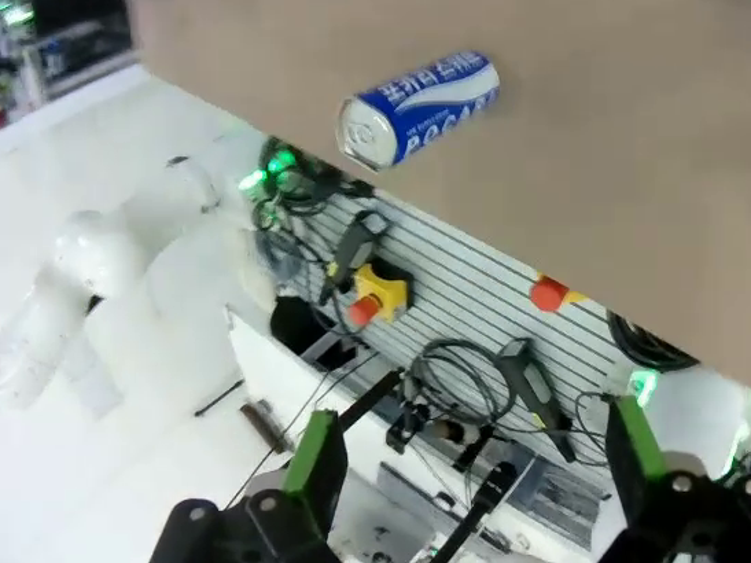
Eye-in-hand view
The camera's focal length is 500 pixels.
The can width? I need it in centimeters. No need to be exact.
roughly 5 cm
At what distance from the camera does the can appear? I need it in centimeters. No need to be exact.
roughly 28 cm
